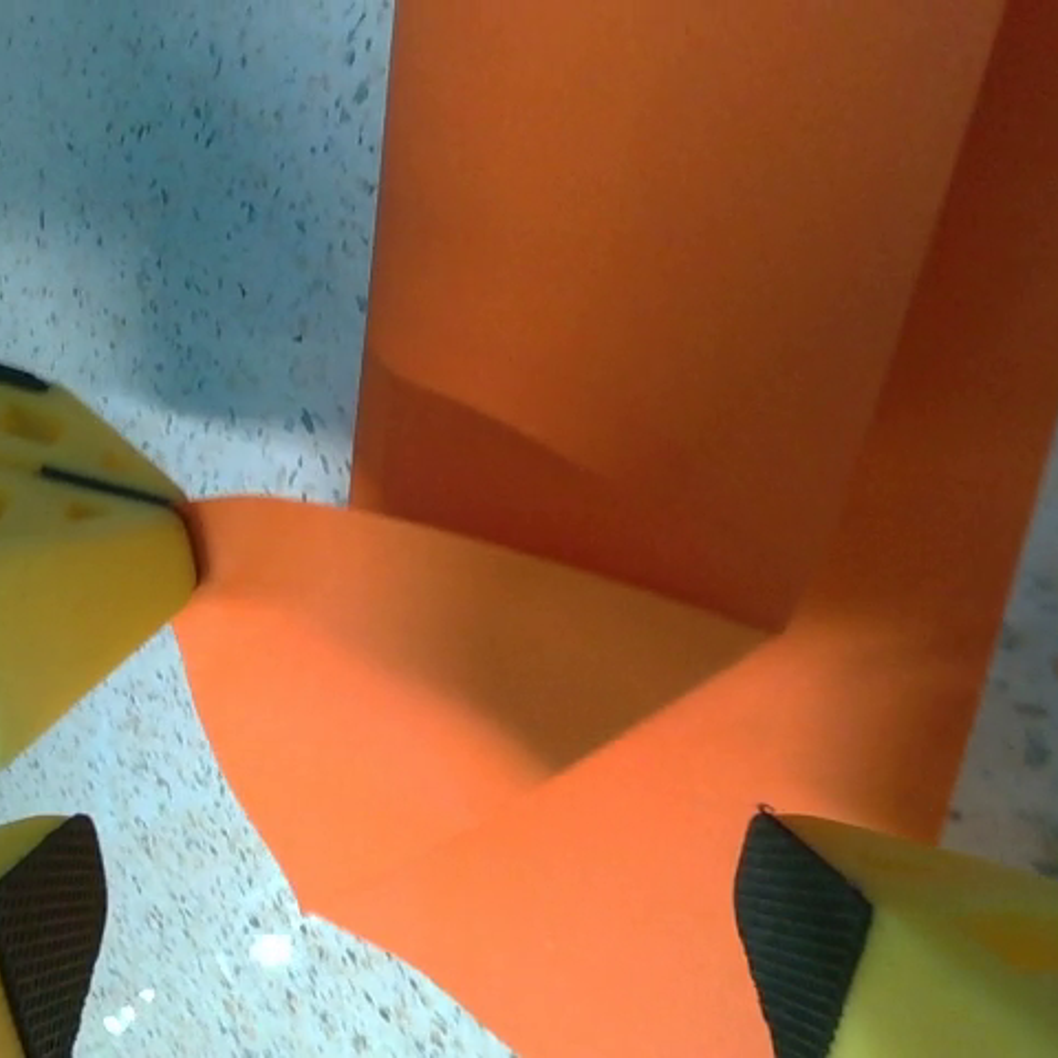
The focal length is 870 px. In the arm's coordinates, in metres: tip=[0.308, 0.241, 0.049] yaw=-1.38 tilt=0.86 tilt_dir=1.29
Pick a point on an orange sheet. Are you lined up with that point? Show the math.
Orange sheet: pixel (660, 208)
Where the gripper would land if lowered straight down: (627, 760)
Offset right in the image ≈ 0.005 m
Offset up in the image ≈ 0.073 m
Image right, in the arm's axes = (cos(yaw), sin(yaw)) = (cos(-1.38), sin(-1.38)) = (0.190, -0.982)
Image up, in the arm's axes = (-sin(yaw), cos(yaw)) = (0.982, 0.190)
Move = offset right · image right + offset up · image up = 0.005 · (0.190, -0.982) + 0.073 · (0.982, 0.190) = (0.073, 0.009) m
Target = tip + move = (0.308, 0.241) + (0.073, 0.009) = (0.381, 0.250) m
Length of the move = √(0.073² + 0.009²) = 0.074 m
Lined up (within 0.02 m)? 0.074 ≥ 0.02, so no
